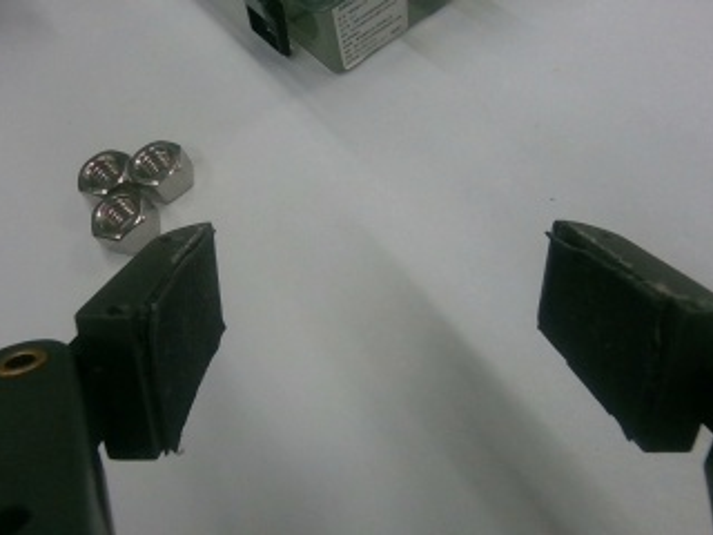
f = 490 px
From the lens, the spot at x=687, y=195 is about 6.2 inches away.
The camera is separated from the spot at x=395, y=455 by 5.2 inches.
The estimated depth of the spot at x=54, y=509 from the camera is 1.8 inches.
